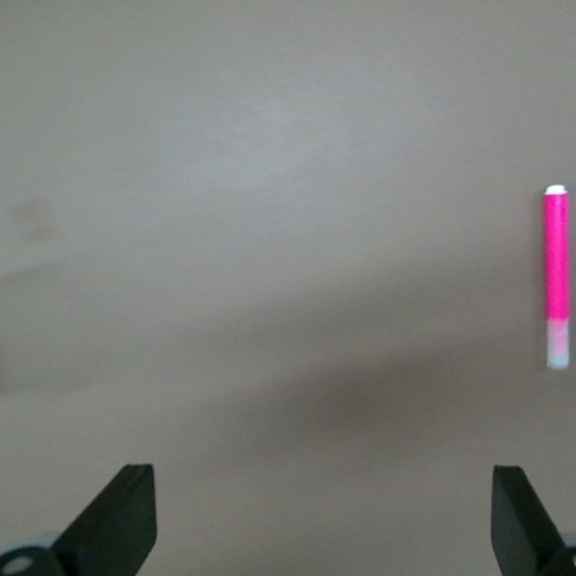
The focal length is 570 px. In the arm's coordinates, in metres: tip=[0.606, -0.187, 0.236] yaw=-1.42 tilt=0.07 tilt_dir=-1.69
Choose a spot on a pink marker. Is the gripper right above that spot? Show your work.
Pink marker: at (554, 198)
Spot straight below the gripper: (324, 313)
Offset right in the image ≈ 0.166 m
Offset up in the image ≈ 0.079 m
Image right, in the arm's axes = (cos(yaw), sin(yaw)) = (cos(-1.42), sin(-1.42)) = (0.150, -0.989)
Image up, in the arm's axes = (-sin(yaw), cos(yaw)) = (0.989, 0.150)
Move = offset right * image right + offset up * image up = 0.166 * (0.150, -0.989) + 0.079 * (0.989, 0.150) = (0.103, -0.152) m
Goal = tip + move = (0.606, -0.187) + (0.103, -0.152) = (0.709, -0.339) m
Distance to move = sqrt(0.103^2 + (-0.152)^2) = 0.184 m
Lined up (within 0.02 m)? 0.184 >= 0.02, so no
